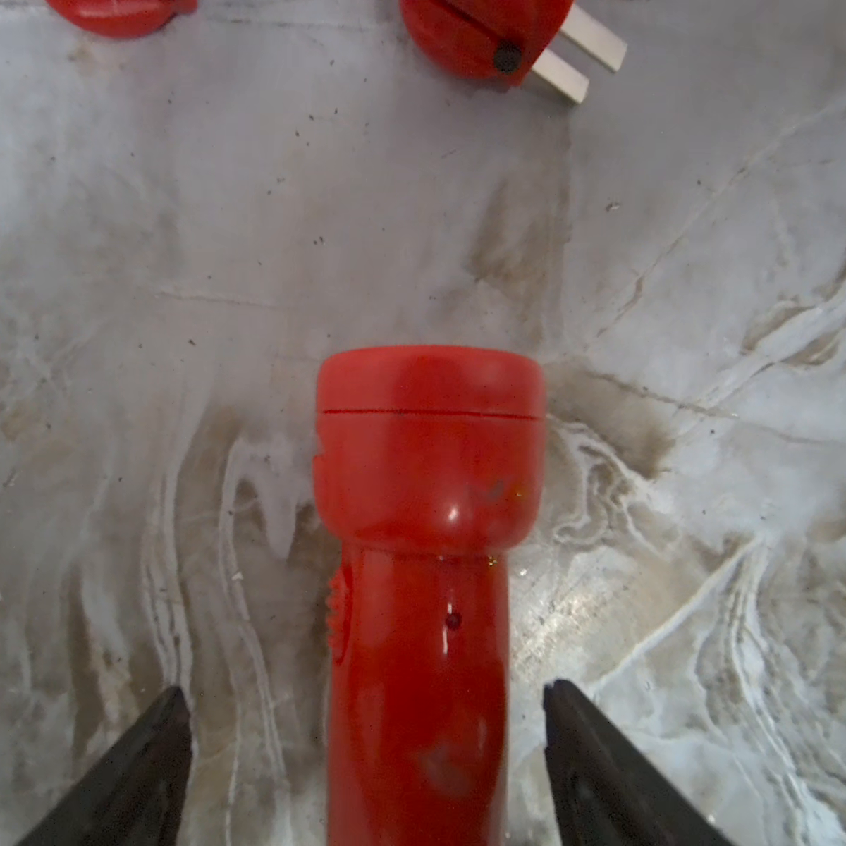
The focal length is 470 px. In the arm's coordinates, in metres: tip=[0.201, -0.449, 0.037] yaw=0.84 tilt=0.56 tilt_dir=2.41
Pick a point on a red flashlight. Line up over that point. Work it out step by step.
Red flashlight: at (431, 418)
Spot straight below the gripper: (366, 709)
Offset right in the picture ≈ 0.011 m
Offset up in the picture ≈ 0.053 m
Picture right, in the arm's axes = (cos(yaw), sin(yaw)) = (cos(0.84), sin(0.84)) = (0.667, 0.745)
Picture up, in the arm's axes = (-sin(yaw), cos(yaw)) = (-0.745, 0.667)
Move = offset right * picture right + offset up * picture up = 0.011 * (0.667, 0.745) + 0.053 * (-0.745, 0.667) = (-0.032, 0.044) m
Target = tip + move = (0.201, -0.449) + (-0.032, 0.044) = (0.169, -0.405) m
Distance to move = sqrt((-0.032)^2 + 0.044^2) = 0.054 m
Lined up already (within 0.02 m)? 0.054 >= 0.02, so no
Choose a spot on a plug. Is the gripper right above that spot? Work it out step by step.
Plug: at (488, 39)
Spot straight below the gripper: (366, 709)
Offset right in the picture ≈ 0.029 m
Offset up in the picture ≈ 0.137 m
Picture right, in the arm's axes = (cos(yaw), sin(yaw)) = (cos(0.84), sin(0.84)) = (0.667, 0.745)
Picture up, in the arm's axes = (-sin(yaw), cos(yaw)) = (-0.745, 0.667)
Move = offset right * picture right + offset up * picture up = 0.029 * (0.667, 0.745) + 0.137 * (-0.745, 0.667) = (-0.083, 0.113) m
Target = tip + move = (0.201, -0.449) + (-0.083, 0.113) = (0.118, -0.336) m
Distance to move = sqrt((-0.083)^2 + 0.113^2) = 0.140 m
Lined up (within 0.02 m)? 0.140 >= 0.02, so no
